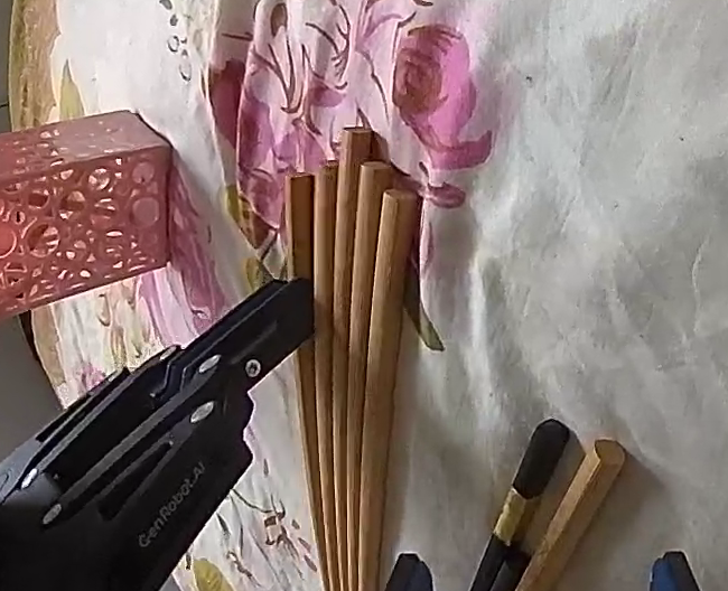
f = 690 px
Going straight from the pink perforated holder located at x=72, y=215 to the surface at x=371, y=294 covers 18 cm.
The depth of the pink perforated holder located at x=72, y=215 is 31 cm.
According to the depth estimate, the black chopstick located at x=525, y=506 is 17 cm from the camera.
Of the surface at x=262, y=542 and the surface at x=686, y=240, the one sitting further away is the surface at x=262, y=542.
